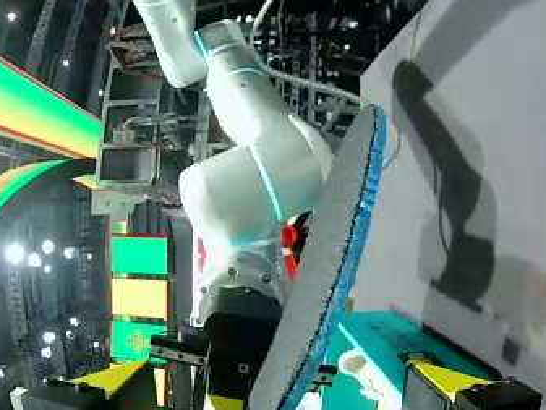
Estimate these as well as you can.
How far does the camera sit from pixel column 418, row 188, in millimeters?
Around 588 mm.
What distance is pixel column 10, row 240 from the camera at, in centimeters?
428.2 cm, roughly.
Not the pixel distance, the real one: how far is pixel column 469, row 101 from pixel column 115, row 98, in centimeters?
About 246.6 cm apart.
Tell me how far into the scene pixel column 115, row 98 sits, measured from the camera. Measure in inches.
Around 90.6 in.
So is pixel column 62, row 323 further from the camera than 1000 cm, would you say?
no
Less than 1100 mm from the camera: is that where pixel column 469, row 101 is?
yes
